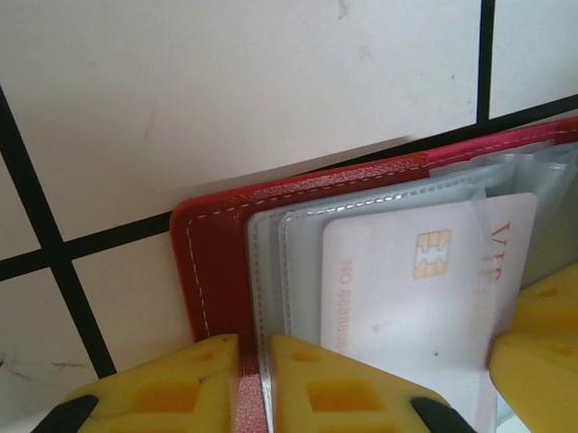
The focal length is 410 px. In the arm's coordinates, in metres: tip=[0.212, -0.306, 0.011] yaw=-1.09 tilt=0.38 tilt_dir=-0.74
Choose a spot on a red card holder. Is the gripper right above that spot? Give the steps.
Red card holder: pixel (214, 265)
Where the gripper would land: (252, 350)
Gap right in the picture ≈ -0.008 m
Gap up in the picture ≈ 0.023 m
Picture right, in the arm's axes = (cos(yaw), sin(yaw)) = (cos(-1.09), sin(-1.09)) = (0.462, -0.887)
Picture up, in the arm's axes = (-sin(yaw), cos(yaw)) = (0.887, 0.462)
Move = gap right × picture right + gap up × picture up = -0.008 × (0.462, -0.887) + 0.023 × (0.887, 0.462) = (0.017, 0.018) m
Goal = tip + move = (0.212, -0.306) + (0.017, 0.018) = (0.229, -0.288) m
Distance to move = √(0.017² + 0.018²) = 0.025 m
Lined up (within 0.02 m)? 0.025 ≥ 0.02, so no
